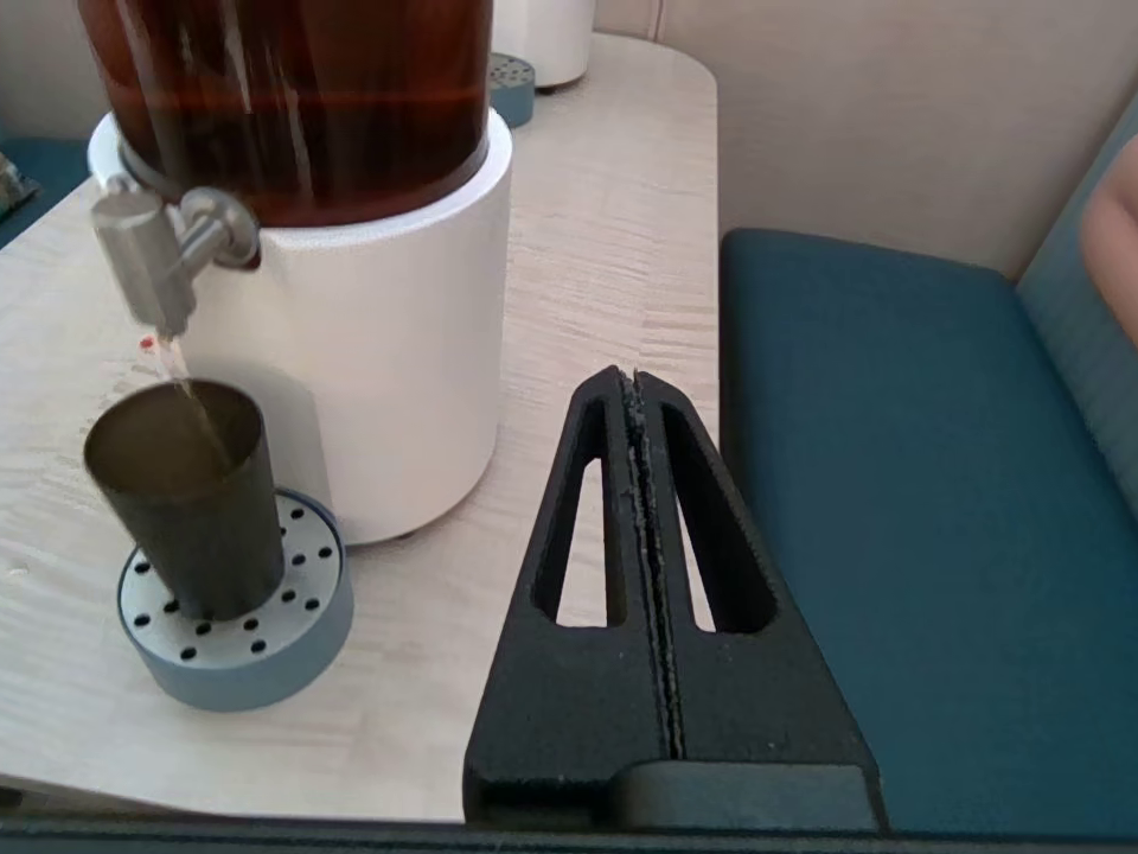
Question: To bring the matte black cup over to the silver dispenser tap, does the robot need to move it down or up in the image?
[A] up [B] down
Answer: [A] up

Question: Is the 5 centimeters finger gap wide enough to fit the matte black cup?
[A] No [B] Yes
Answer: [A] No

